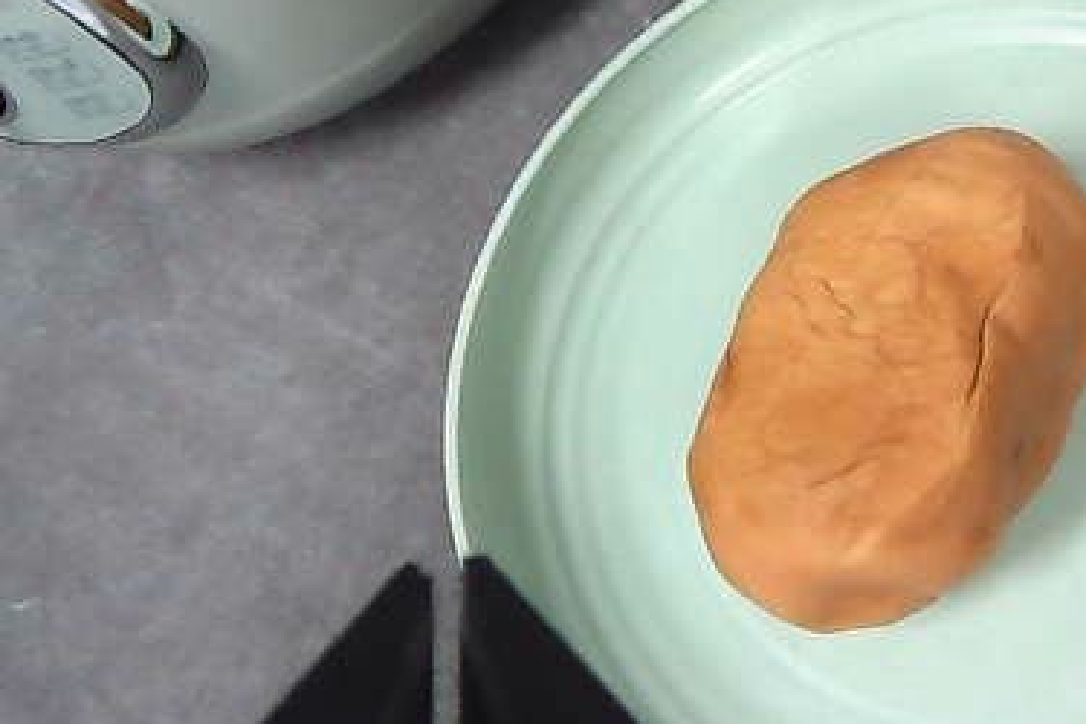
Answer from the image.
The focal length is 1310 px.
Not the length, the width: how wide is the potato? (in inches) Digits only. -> 2.3
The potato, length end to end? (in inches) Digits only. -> 3.5
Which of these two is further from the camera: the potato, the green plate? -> green plate
